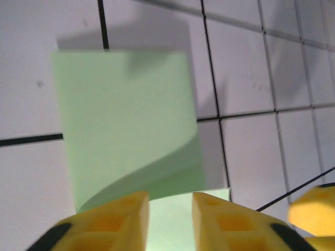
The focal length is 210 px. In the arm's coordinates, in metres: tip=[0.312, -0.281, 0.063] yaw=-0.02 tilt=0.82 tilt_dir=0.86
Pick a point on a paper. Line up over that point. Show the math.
Paper: at (126, 120)
Going straight down, the gripper lands at: (123, 187)
Gap right in the picture ≈ 0.001 m
Gap up in the picture ≈ 0.045 m
Picture right, in the arm's axes = (cos(yaw), sin(yaw)) = (cos(-0.02), sin(-0.02)) = (1.000, -0.020)
Picture up, in the arm's axes = (-sin(yaw), cos(yaw)) = (0.020, 1.000)
Move = gap right * picture right + gap up * picture up = 0.001 * (1.000, -0.020) + 0.045 * (0.020, 1.000) = (0.002, 0.045) m
Target = tip + move = (0.312, -0.281) + (0.002, 0.045) = (0.314, -0.236) m
Distance to move = sqrt(0.002^2 + 0.045^2) = 0.045 m
Already lined up (within 0.02 m)? 0.045 >= 0.02, so no
